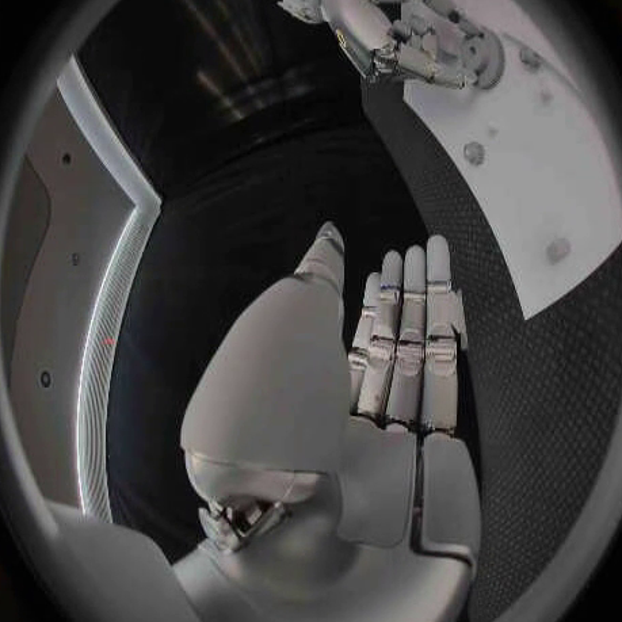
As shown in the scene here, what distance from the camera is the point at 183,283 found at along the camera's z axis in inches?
37.15

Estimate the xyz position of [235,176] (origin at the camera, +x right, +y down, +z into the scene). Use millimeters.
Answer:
(-560, -779, 1159)

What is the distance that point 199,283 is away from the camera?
898mm

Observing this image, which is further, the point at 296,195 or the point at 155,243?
the point at 155,243

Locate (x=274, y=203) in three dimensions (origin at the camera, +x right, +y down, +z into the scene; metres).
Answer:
(-0.200, -0.461, 0.928)

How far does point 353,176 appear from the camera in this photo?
0.844 m

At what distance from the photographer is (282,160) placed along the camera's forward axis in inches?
41.50

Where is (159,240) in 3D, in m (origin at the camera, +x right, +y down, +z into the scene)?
(-1.288, -0.468, 1.226)

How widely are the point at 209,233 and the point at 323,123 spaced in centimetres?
99.7

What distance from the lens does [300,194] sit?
89.9cm

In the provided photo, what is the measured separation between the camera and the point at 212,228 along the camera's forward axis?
1022mm

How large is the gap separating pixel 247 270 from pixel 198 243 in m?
0.490

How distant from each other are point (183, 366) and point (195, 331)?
153 mm

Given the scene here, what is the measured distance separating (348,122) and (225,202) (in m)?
0.973

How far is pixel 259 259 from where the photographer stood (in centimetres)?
82.8

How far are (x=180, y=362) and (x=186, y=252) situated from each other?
1.918 feet

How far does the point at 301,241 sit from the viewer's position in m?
0.794

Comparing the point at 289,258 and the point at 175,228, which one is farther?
the point at 175,228

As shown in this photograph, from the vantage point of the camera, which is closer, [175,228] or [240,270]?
[240,270]

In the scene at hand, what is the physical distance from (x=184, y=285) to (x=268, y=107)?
43.72 inches

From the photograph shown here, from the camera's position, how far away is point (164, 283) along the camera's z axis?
39.81 inches
